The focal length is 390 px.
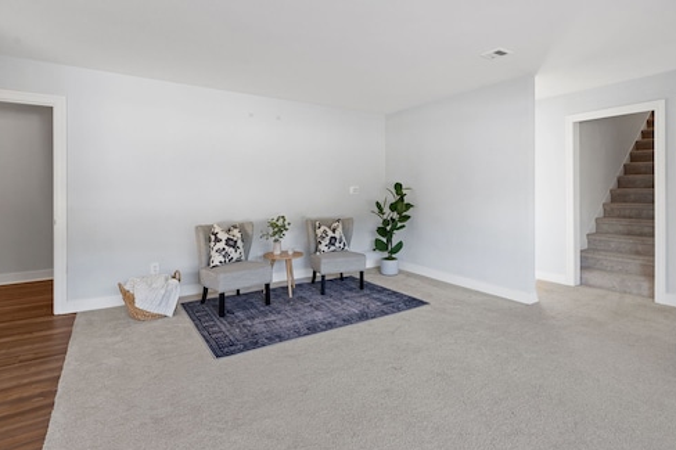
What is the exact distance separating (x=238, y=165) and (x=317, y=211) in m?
1.28

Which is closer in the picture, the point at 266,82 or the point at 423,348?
the point at 423,348

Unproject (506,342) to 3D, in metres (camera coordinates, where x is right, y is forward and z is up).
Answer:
(1.36, 3.08, -0.94)

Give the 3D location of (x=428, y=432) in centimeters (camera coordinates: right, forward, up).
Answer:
(47, 200, -105)

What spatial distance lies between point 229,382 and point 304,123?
3.70 metres

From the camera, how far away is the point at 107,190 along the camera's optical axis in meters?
4.19

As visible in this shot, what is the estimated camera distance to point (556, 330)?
130 inches

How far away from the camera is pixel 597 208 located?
5300 millimetres

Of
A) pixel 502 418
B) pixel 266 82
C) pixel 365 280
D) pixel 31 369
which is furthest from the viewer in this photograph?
pixel 365 280

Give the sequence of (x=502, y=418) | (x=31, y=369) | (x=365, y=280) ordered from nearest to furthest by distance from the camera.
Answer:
(x=502, y=418), (x=31, y=369), (x=365, y=280)

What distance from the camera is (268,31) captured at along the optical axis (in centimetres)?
293

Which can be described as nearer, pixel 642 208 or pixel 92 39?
pixel 92 39

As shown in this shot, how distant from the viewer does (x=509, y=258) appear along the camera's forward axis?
4273 millimetres

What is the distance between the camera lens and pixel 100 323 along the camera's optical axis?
377 centimetres

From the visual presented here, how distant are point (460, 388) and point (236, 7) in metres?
2.85

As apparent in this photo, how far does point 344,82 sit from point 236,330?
2798 millimetres

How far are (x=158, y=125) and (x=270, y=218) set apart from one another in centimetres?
169

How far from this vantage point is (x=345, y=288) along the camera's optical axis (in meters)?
4.85

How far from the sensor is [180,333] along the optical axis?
3.51 metres

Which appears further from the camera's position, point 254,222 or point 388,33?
point 254,222

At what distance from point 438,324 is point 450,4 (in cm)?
261

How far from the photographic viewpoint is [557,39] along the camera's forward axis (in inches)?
115

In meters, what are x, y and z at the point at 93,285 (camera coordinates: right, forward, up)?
(-2.47, 4.18, -0.61)
